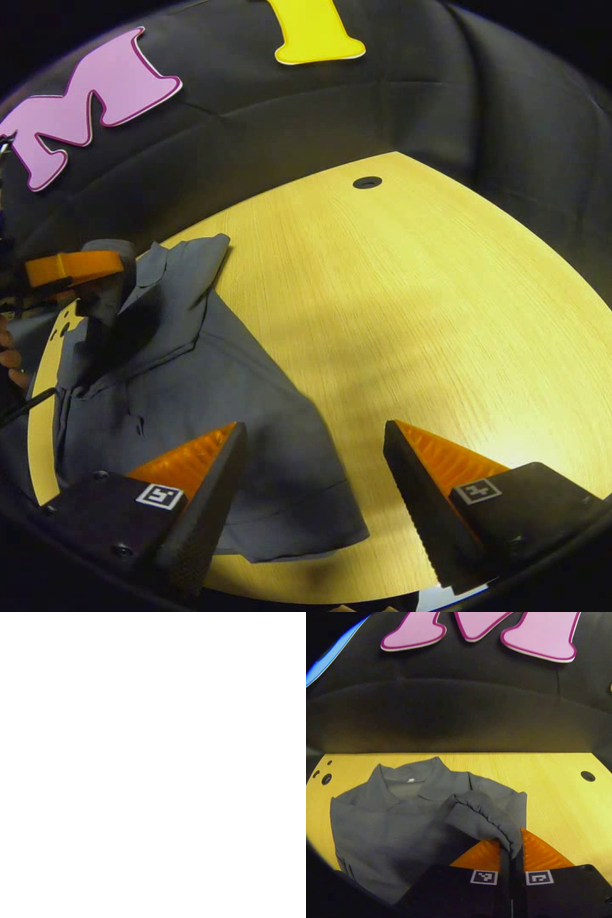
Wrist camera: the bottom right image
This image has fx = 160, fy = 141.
Distance of pixel column 530, row 671 relative to pixel column 431, row 685 (metres)? Answer in JSON.
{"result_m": 0.175}
Distance of pixel column 610, row 796 relative to pixel column 486, row 758 (metres)? Answer in JSON.
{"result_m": 0.377}
Distance of pixel column 407, row 706 relative to pixel column 402, row 692 (metres)? Answer in JSON.
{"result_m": 0.035}
What's farther from the viewpoint: pixel column 491, row 780 or pixel column 431, row 685? Answer in JSON.
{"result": "pixel column 491, row 780"}
Tell me how far into the scene pixel column 530, row 671 sits, measured from the camera. Measure in metres. Answer in JSON.
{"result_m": 0.198}
Which of these is closer to the viewer: pixel column 486, row 758 or pixel column 402, row 692? Answer in JSON.
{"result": "pixel column 402, row 692"}
What's the depth to pixel column 407, row 706 (metres)? Answer in JSON.
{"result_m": 0.288}
